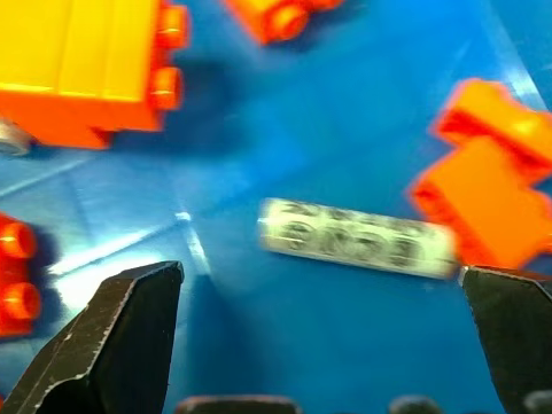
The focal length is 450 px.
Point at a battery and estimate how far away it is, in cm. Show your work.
Location: (303, 229)
Edges: (260, 222), (454, 254)
Apparent size = √((454 - 260)² + (254 - 222)²) = 197 px
Physical size ≈ 4.8 cm
Distance from the camera = focal length × physical size / apparent size = 450 × 4.8 / 197 = 11.0 cm
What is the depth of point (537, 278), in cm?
8.1
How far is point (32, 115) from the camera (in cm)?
10.2
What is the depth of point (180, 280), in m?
0.102
